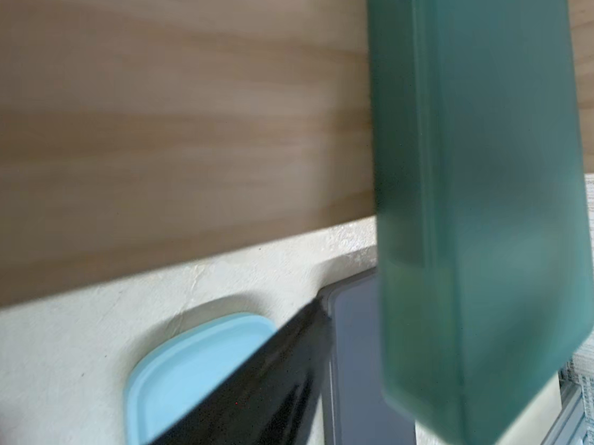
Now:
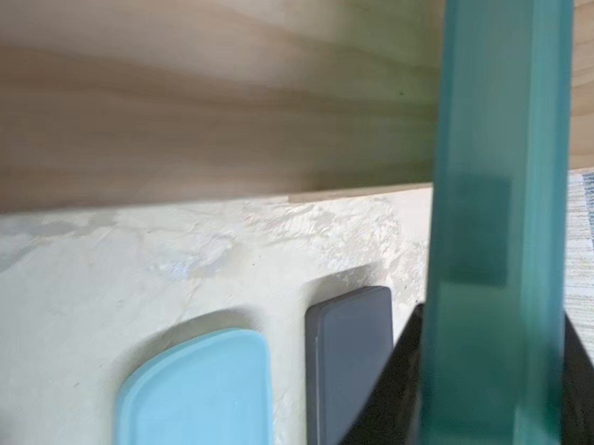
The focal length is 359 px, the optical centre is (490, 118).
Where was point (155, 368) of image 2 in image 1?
[162, 357]
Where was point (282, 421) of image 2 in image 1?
hidden
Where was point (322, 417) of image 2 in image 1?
[337, 395]
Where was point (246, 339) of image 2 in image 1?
[254, 325]
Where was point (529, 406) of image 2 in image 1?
moved
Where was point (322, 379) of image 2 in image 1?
[336, 359]
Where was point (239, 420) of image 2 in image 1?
hidden
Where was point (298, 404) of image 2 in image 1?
hidden
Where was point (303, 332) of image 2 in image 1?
hidden
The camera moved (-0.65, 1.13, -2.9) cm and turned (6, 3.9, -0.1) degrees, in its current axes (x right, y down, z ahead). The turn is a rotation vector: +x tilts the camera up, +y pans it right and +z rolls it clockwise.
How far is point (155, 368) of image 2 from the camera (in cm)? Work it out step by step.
In image 1: (162, 357)
Lens distortion: small, but non-square pixels can throw off triangulation
Depth by eye ≈ 20.0 cm
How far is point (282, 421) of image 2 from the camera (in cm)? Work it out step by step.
In image 1: hidden, so can't triangulate
Depth by eye ≈ 25.2 cm
